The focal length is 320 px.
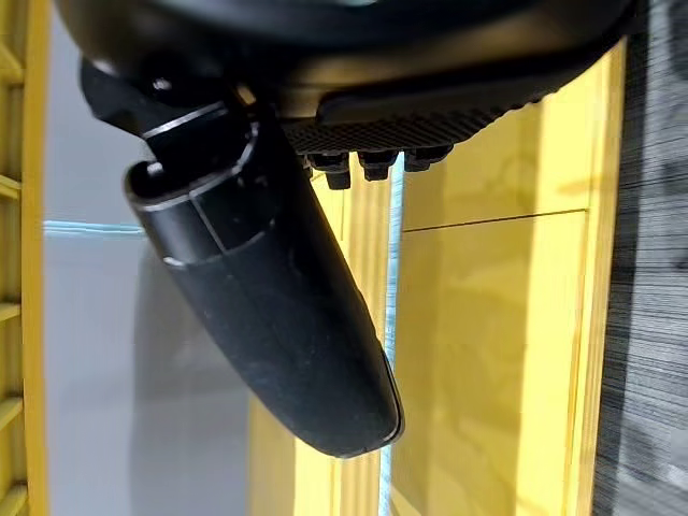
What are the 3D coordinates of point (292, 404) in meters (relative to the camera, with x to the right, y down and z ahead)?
(-0.013, 0.035, 0.082)

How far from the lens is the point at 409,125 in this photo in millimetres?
66

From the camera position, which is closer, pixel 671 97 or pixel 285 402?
pixel 285 402

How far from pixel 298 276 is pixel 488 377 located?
26.49 inches

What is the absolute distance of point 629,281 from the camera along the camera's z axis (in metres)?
0.624

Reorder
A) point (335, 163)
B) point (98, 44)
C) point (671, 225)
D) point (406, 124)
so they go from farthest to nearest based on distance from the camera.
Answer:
point (671, 225), point (335, 163), point (406, 124), point (98, 44)

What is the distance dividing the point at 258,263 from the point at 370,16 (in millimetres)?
43

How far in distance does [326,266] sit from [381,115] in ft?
0.105

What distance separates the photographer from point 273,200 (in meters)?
0.061

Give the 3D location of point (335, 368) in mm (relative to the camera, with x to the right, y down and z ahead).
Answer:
(-2, 25, 80)

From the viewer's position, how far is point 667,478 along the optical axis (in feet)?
1.795

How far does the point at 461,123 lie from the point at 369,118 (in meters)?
0.019

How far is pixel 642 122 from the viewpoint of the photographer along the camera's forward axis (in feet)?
2.036

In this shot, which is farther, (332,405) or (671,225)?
(671,225)

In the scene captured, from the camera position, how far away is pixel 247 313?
0.068 metres

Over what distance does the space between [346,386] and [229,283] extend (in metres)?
0.041

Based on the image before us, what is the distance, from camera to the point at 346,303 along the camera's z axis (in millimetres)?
79

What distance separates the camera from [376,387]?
90 millimetres

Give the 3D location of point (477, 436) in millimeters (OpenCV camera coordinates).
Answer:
(269, 340, 652)

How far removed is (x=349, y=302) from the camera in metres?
0.079

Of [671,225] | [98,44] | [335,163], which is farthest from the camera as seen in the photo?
[671,225]

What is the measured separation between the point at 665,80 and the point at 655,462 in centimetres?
69.5

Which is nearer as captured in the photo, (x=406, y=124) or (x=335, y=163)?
(x=406, y=124)
